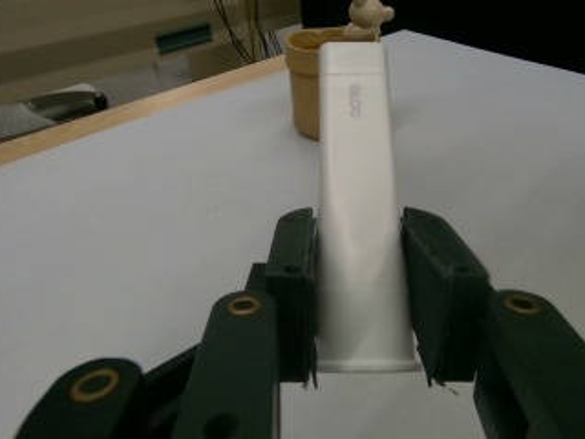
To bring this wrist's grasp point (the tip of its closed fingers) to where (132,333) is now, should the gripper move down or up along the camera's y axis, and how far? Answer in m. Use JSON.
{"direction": "down", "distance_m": 0.051}

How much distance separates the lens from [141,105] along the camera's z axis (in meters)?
0.471

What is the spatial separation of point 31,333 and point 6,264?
66mm

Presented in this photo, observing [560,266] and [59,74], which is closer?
[560,266]

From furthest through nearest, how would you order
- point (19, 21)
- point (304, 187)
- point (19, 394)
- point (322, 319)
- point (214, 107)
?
point (19, 21), point (214, 107), point (304, 187), point (19, 394), point (322, 319)

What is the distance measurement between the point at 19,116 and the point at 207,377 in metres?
1.934

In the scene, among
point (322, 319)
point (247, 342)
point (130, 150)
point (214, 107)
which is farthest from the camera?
point (214, 107)

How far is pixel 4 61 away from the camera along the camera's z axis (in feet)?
3.869

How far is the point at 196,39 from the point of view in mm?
1464

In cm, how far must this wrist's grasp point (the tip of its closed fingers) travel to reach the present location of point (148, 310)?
14.6

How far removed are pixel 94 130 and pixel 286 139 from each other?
218 millimetres

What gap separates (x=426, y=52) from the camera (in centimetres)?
50.3

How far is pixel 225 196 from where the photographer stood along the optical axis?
0.954ft

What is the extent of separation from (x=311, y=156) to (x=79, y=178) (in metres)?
0.185

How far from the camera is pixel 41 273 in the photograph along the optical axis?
0.245m

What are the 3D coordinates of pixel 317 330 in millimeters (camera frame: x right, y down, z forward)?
(5, 23, 81)

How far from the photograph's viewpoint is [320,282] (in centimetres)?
8.4

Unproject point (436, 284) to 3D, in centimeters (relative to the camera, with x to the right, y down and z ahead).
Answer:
(2.5, 1.1, 6.8)

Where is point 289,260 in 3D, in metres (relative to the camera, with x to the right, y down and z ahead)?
(0.000, 0.008, 0.074)

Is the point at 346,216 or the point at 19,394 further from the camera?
the point at 19,394

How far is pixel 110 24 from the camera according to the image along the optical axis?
1.290 meters

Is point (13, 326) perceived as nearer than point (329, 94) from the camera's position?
No

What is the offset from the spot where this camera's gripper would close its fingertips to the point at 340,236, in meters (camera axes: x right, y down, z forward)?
(-0.006, -0.004, -0.027)

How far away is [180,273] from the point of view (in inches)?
9.31

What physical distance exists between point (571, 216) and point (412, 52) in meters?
0.338

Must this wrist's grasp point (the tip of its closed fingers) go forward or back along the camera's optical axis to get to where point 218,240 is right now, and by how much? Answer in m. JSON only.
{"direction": "forward", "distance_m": 0.143}

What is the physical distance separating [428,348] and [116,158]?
330mm
